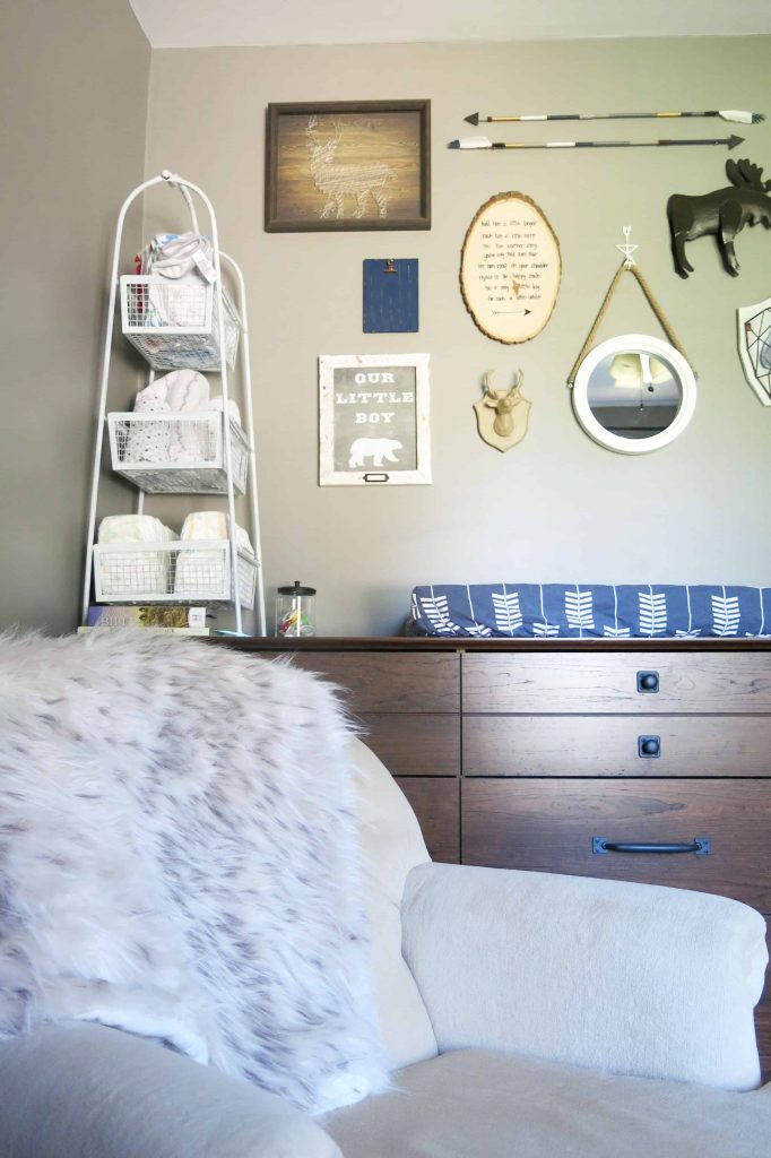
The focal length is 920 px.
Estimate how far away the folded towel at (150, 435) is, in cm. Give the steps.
Opposite edges: (149, 399), (146, 464)
Physical span ~ 17.1 cm
Apparent span = sqrt((149 - 146)**2 + (464 - 399)**2) = 65 px
Distance from the camera = focal length * physical span / apparent span = 920 * 17.1 / 65 = 242.0 cm
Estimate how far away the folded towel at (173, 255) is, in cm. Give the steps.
Opposite edges: (141, 256), (214, 265)
Physical span ~ 19.1 cm
Apparent span = sqrt((214 - 141)**2 + (265 - 256)**2) = 74 px
Distance from the camera = focal length * physical span / apparent span = 920 * 19.1 / 74 = 237.5 cm
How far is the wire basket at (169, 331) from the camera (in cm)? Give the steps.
Opposite edges: (121, 324), (239, 324)
Physical span ~ 30.9 cm
Apparent span = 239 - 121 = 118 px
Distance from the camera = focal length * physical span / apparent span = 920 * 30.9 / 118 = 240.9 cm
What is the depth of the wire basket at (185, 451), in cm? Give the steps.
Opposite edges: (109, 455), (248, 455)
Physical span ~ 36.5 cm
Apparent span = 248 - 109 = 139 px
Distance from the camera = focal length * physical span / apparent span = 920 * 36.5 / 139 = 241.6 cm
